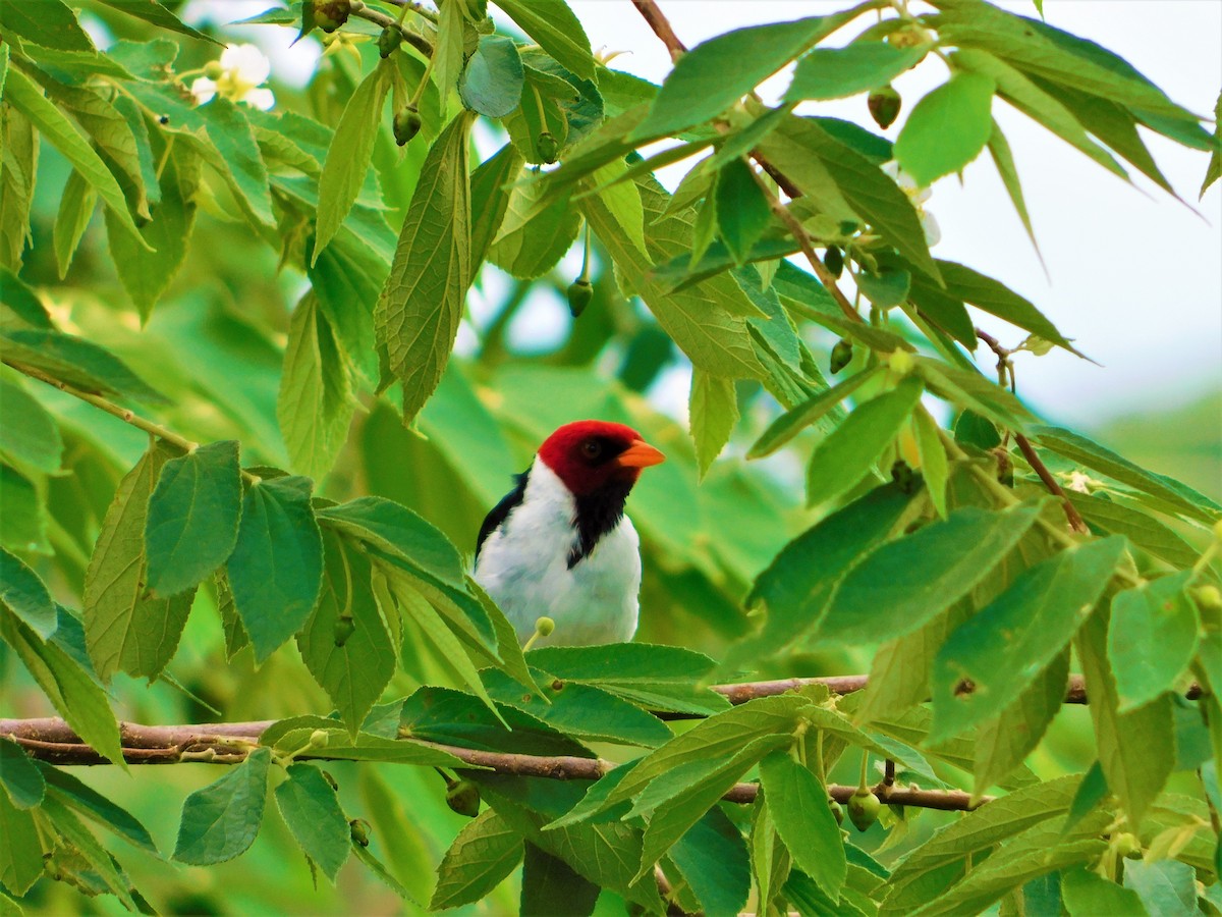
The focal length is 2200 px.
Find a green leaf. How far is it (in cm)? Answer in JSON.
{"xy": [430, 271], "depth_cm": 55.6}
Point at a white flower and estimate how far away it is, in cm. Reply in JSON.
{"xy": [236, 77], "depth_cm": 67.7}
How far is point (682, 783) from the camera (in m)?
0.526
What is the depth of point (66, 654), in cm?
56.4
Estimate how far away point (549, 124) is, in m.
0.558
